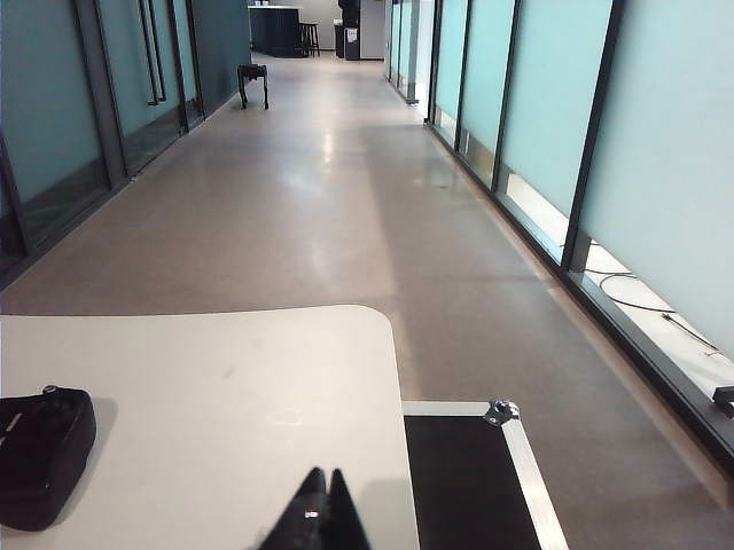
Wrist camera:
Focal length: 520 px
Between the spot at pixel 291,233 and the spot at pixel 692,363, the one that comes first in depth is the spot at pixel 692,363.
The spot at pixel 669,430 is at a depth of 1.49 meters.
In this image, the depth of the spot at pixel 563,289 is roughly 2.26 meters.
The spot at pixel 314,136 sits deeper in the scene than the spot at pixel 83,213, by 1.99 meters.
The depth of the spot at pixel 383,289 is 2.21 meters.
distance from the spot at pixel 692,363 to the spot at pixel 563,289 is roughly 0.65 meters
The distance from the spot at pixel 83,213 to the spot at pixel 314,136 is 2.43 meters.
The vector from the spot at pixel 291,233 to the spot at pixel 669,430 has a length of 1.91 meters.
